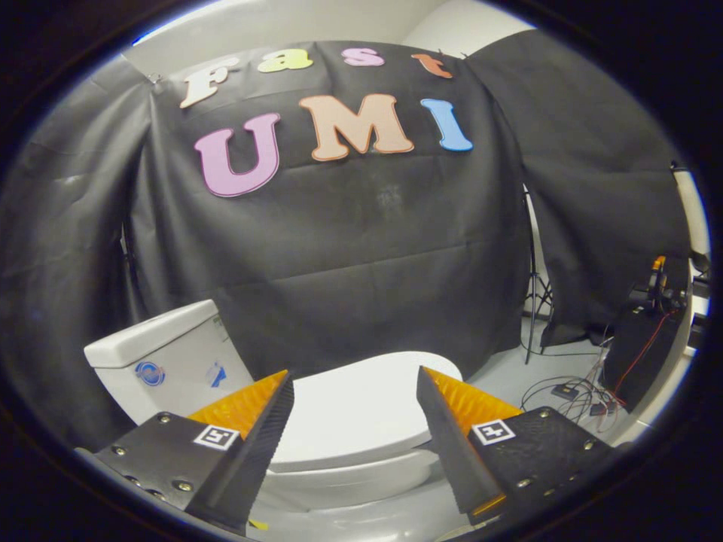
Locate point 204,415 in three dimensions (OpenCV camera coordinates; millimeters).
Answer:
(-66, 69, 71)

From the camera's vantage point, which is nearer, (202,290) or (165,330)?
(165,330)

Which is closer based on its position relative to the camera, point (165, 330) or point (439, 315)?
point (165, 330)

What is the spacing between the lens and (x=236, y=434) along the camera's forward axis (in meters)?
0.059

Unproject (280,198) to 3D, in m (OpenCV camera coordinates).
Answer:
(-0.249, -0.261, 0.709)

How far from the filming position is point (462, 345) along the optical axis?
2.968 feet

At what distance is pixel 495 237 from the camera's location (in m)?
0.867

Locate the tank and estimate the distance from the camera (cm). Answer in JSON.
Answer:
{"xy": [169, 354], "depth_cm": 29.1}

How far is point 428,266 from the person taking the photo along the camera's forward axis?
0.813 metres

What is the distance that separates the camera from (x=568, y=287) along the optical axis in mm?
855

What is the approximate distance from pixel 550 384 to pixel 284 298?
3.755ft

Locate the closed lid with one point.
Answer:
[358, 410]

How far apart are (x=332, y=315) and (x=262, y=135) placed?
737mm

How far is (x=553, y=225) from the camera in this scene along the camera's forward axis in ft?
2.795

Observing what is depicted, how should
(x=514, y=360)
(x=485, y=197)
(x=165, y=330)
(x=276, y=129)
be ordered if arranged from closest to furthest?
1. (x=165, y=330)
2. (x=276, y=129)
3. (x=485, y=197)
4. (x=514, y=360)

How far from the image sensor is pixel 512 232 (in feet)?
2.966

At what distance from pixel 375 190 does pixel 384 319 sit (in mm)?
492

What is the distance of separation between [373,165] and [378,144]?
0.316 feet

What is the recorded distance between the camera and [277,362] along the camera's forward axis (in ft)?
2.546
